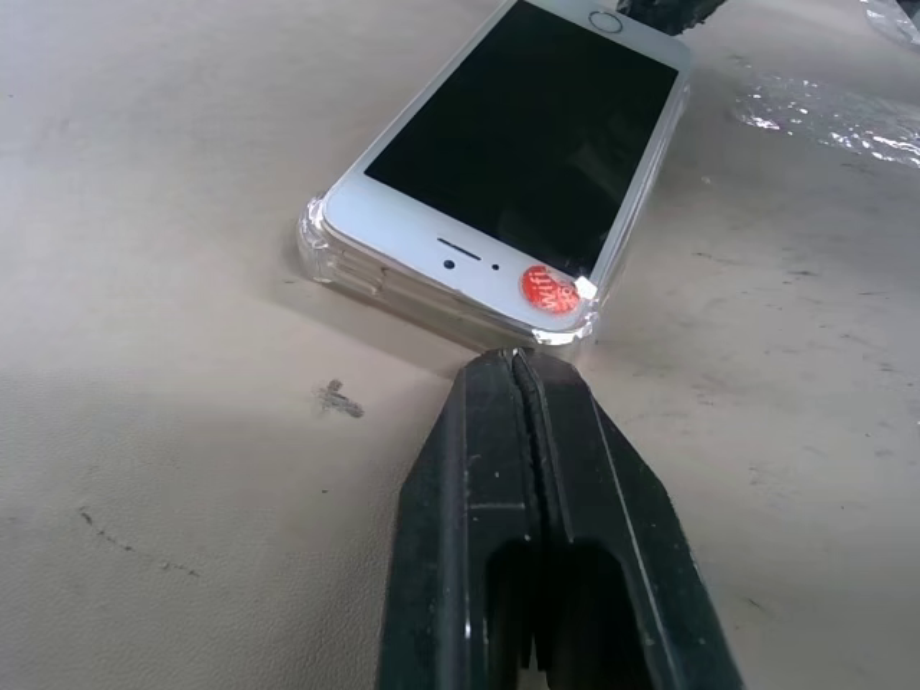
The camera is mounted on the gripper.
> Whats the length of the round red sticker
Reply in plain English.
Best guess, 1.2 cm.
> What's the camera depth reading for the round red sticker? Reply in plain English.
Looks like 10.7 cm.
